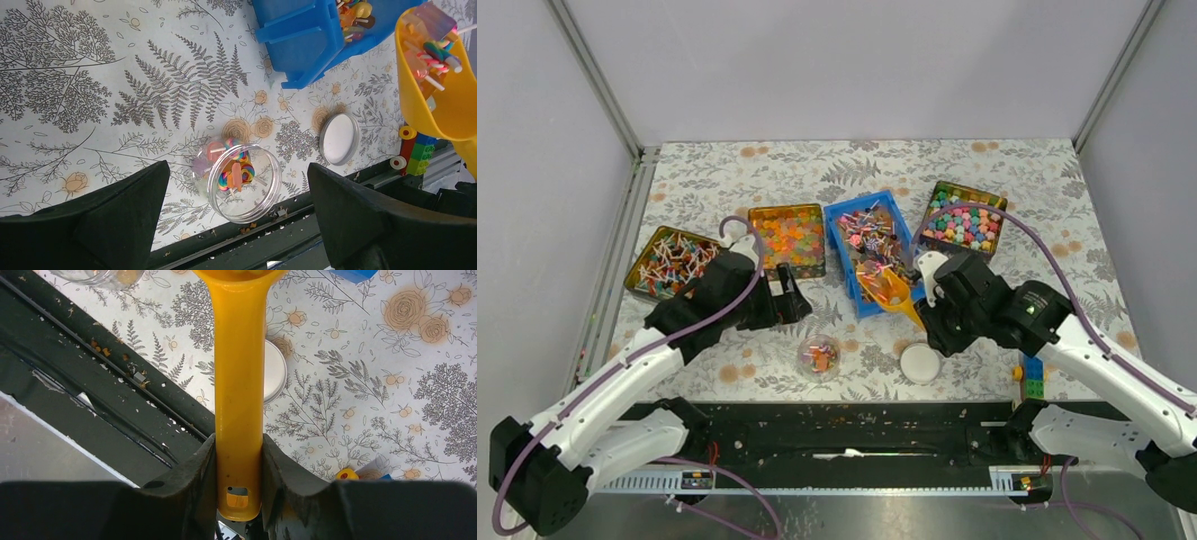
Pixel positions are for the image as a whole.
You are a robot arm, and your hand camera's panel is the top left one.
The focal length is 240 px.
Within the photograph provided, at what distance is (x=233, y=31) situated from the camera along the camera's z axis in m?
0.277

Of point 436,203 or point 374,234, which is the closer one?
point 374,234

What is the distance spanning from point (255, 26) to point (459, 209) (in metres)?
0.428

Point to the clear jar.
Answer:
[241,183]

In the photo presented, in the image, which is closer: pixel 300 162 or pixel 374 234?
pixel 374 234

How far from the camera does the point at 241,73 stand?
291 millimetres

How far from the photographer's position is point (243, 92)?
0.971 feet

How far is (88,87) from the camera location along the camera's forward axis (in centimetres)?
21.8

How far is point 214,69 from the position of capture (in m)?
0.273

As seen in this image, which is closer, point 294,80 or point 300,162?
point 294,80

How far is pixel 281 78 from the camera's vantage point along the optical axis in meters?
0.320

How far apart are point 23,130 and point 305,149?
0.324 m

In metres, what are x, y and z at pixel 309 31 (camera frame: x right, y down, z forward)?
(0.062, -0.094, 0.213)

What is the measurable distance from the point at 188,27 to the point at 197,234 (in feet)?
0.827

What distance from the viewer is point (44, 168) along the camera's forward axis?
212 millimetres

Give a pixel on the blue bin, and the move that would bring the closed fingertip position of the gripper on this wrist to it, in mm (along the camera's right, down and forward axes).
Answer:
(304, 45), offset (66, -109, 86)

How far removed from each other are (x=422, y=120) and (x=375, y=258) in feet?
0.559

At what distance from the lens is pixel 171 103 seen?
0.256 metres

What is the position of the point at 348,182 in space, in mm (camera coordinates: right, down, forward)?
(48, 20, 106)
